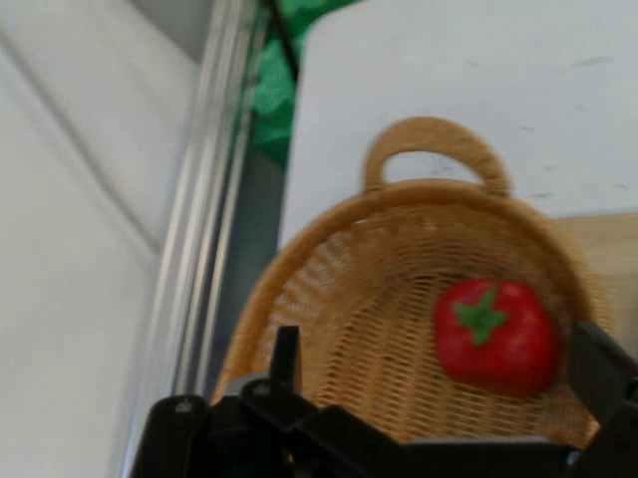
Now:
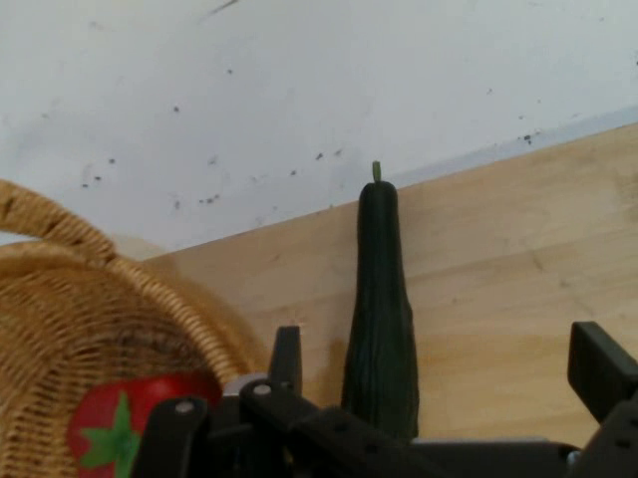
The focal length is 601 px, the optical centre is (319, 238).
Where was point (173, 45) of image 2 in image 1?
[534, 84]
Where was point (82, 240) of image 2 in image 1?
[495, 176]
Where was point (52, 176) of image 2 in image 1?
[410, 161]
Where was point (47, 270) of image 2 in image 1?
[433, 205]
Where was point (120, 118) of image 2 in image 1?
[476, 128]
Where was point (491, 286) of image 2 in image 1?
out of view
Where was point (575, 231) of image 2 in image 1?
out of view
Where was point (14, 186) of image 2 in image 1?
[468, 131]
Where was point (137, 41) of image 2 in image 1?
[503, 78]
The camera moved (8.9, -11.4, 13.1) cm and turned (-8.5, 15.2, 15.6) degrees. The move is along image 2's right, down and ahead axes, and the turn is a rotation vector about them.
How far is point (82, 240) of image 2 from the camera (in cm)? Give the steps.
Same point in image 1: (495, 176)
Lens distortion: small
Without the rotation = (495, 176) rotated by (8.5, -15.2, -15.6) degrees = (300, 65)
Disparity in x = 300 − 82 = 218 px
Pixels from centre = 300 − 319 = -19 px
Depth = (focal length × move right − pixels from centre × move ahead) ÷ disparity = (601 × 8.9 − (-19) × 13.1) ÷ 218 = (5348.9 − (-248.9)) ÷ 218 = 5597.8 ÷ 218 = 25.7 cm
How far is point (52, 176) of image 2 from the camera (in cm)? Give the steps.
Same point in image 1: (410, 161)
Lens distortion: small
Without the rotation = (410, 161) rotated by (8.5, -15.2, -15.6) degrees = (214, 68)
Disparity in x = 214 − 52 = 162 px
Pixels from centre = 214 − 319 = -105 px
Depth = (focal length × move right − pixels from centre × move ahead) ÷ disparity = (601 × 8.9 − (-105) × 13.1) ÷ 162 = (5348.9 − (-1375.5)) ÷ 162 = 6724.4 ÷ 162 = 41.5 cm
